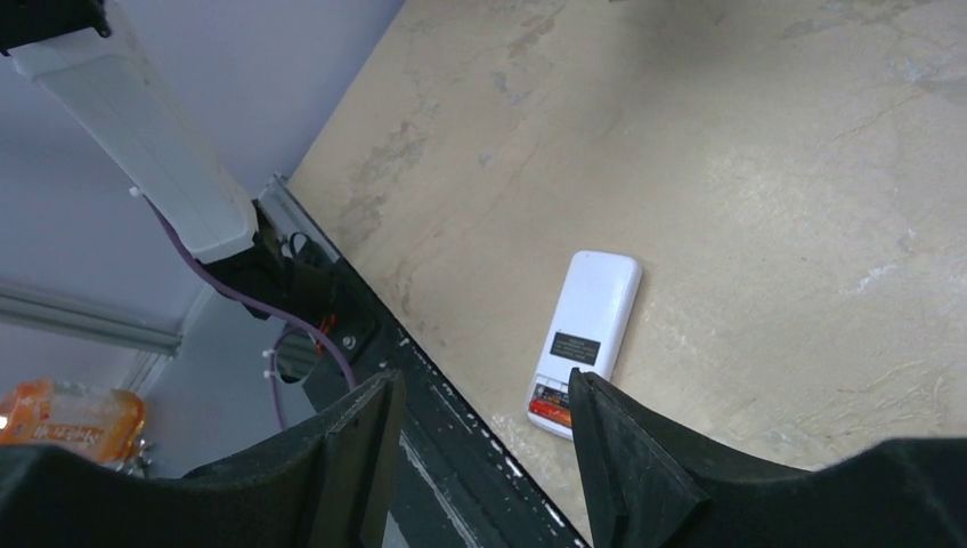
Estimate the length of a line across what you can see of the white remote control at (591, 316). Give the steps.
Real span ~ 13.3 cm
Endpoints: (553, 431), (612, 253)
Span in the image = sqrt((612 - 553)**2 + (431 - 253)**2) = 188 px
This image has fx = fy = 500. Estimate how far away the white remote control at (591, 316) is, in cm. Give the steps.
Depth = focal length * real span / span in the image = 500 * 13.3 / 188 = 35.4 cm
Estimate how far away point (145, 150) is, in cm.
34.7
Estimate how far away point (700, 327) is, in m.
0.32
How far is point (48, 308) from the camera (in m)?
0.64
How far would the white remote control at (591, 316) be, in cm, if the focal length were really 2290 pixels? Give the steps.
Depth = focal length * real span / span in the image = 2290 * 13.3 / 188 = 162.0 cm
